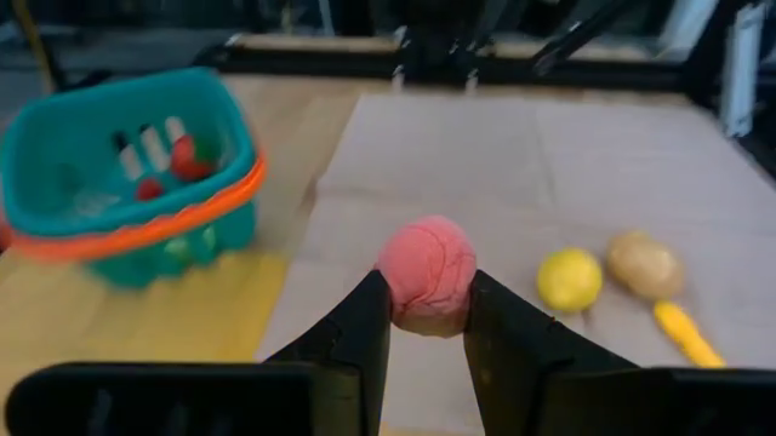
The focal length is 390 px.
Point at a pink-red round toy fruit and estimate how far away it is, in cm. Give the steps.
Location: (426, 281)
Opposite edges: (411, 223), (450, 336)
Size in pixels = √((450 - 411)² + (336 - 223)²) = 120 px
True size ≈ 3.0 cm
Depth = focal length × true size / size in pixels = 390 × 3.0 / 120 = 9.8 cm
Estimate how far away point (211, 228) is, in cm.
29.0
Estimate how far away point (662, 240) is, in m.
0.337
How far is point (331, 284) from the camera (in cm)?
30.8
